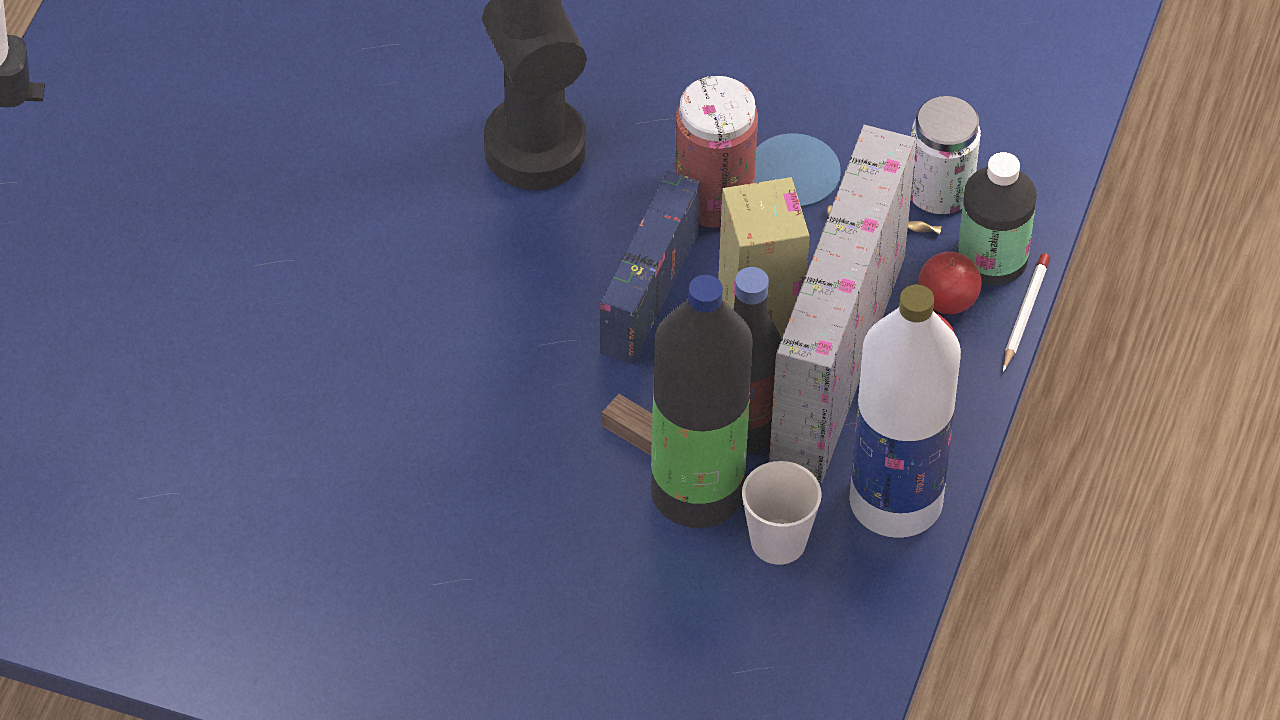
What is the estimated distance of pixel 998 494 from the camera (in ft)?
16.728

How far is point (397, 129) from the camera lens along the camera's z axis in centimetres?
448.4

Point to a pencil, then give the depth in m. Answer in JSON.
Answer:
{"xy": [1026, 308], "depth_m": 4.349}

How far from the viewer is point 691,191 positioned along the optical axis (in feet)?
14.227

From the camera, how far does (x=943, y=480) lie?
13.678ft

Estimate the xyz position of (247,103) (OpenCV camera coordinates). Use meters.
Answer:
(-0.392, -0.256, 4.501)

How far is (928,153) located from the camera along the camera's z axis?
4.355 metres

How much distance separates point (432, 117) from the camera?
14.742 feet

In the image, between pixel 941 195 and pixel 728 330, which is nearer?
pixel 728 330

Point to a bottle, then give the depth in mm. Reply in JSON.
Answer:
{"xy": [700, 408], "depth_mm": 4051}

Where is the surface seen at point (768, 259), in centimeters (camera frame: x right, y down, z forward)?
(11.9, -9.3, 417.0)

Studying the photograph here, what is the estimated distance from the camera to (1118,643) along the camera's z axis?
498.2cm

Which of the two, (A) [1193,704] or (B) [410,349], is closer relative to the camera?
(B) [410,349]

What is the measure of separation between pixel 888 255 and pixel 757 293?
0.236 metres

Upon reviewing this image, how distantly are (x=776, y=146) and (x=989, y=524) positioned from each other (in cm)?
76.6

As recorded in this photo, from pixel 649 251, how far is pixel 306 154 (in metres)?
0.393

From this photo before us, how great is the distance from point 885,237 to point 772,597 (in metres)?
0.355

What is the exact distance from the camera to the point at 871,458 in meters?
4.118

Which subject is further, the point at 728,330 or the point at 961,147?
the point at 961,147
